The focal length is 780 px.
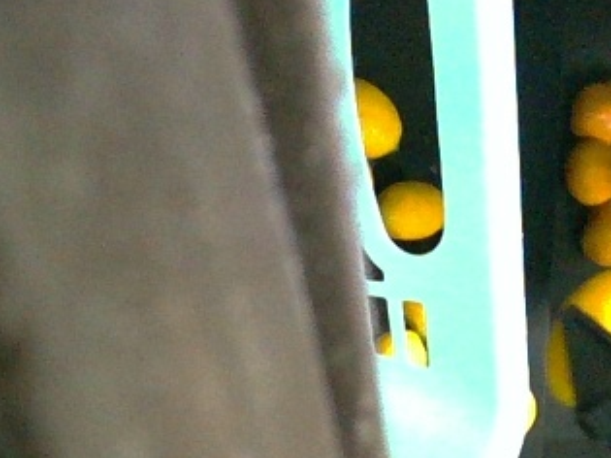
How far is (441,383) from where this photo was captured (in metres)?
0.279

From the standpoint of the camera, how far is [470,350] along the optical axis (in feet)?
0.879

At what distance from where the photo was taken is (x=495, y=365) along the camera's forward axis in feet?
0.856

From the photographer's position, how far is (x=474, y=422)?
0.875 feet

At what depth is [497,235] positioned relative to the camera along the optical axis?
0.256 m

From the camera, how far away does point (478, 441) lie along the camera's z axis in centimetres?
26.2

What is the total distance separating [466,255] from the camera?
264 mm
